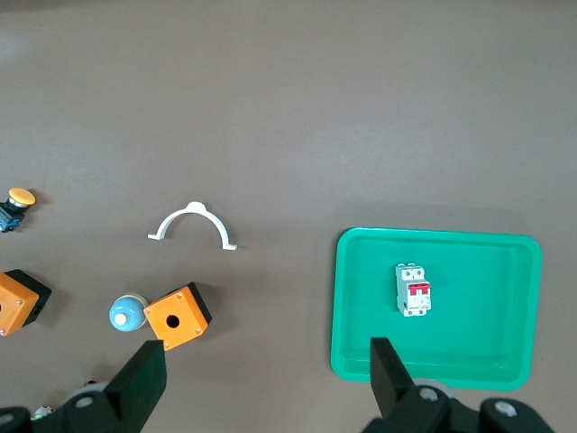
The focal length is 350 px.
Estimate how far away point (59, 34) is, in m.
0.591
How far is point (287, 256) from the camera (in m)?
0.606
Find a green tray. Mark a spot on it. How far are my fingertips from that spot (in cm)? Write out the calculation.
Where the fingertips would meet: pixel (267, 345), depth ≈ 16.4 cm
Green tray: pixel (360, 362), depth ≈ 61.0 cm
Forward = object depth - fingertip depth = 61.0 - 16.4 = 44.6 cm
Right of the fingertips ≈ 13.3 cm
Down from the fingertips ≈ 19.3 cm
Total distance = √(forward² + right² + down²) = √(44.6² + 13.3² + 19.3²) = 50.4 cm
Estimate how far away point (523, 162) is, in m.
0.575
